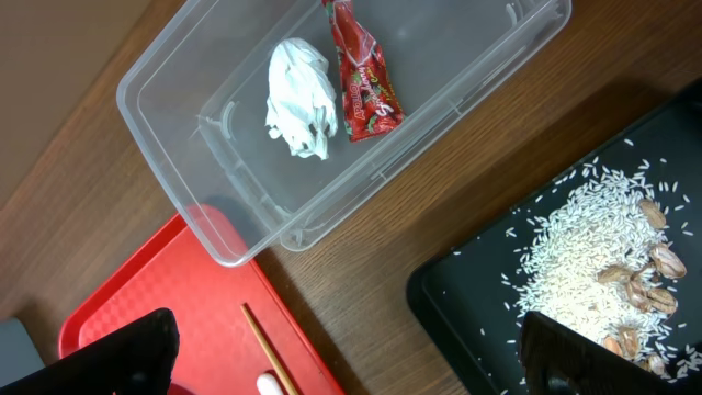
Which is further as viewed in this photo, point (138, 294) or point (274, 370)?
point (138, 294)

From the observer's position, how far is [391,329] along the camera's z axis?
12.78 inches

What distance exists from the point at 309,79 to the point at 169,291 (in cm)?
27.9

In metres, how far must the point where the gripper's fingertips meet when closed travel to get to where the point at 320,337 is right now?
0.271

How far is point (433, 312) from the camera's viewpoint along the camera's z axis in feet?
1.018

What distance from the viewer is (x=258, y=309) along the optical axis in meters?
0.361

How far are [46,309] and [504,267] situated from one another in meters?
0.554

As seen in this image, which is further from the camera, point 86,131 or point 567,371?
point 86,131

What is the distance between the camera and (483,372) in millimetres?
299

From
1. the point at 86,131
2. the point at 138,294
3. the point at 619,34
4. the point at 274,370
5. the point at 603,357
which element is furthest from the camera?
the point at 86,131

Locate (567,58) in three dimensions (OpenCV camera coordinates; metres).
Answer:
(0.176, -0.110, 0.281)

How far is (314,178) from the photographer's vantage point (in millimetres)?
343

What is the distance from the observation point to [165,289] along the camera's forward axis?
1.302ft

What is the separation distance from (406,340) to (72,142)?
46.2 centimetres

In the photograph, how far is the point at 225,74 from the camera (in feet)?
1.160

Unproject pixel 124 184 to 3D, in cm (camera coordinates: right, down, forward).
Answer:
(-26.4, -1.4, 41.9)

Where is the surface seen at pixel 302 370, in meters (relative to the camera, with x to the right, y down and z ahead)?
(-0.044, 0.170, 0.347)

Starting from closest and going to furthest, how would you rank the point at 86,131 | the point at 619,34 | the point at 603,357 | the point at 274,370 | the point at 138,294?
1. the point at 603,357
2. the point at 619,34
3. the point at 274,370
4. the point at 138,294
5. the point at 86,131

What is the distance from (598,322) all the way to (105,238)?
0.513 metres

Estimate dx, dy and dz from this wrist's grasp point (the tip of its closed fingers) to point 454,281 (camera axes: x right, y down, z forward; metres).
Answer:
(0.092, 0.038, 0.211)

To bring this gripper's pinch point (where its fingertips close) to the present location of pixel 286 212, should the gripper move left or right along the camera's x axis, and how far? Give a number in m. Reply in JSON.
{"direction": "left", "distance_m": 0.060}

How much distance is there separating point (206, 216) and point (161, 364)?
20.2cm

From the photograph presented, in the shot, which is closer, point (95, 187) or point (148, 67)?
point (148, 67)

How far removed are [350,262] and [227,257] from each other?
0.121 m

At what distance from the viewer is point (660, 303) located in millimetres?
261

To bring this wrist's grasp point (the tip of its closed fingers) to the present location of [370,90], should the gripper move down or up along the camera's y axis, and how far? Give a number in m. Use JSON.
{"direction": "up", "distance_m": 0.126}

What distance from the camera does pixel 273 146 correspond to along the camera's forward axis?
356 millimetres
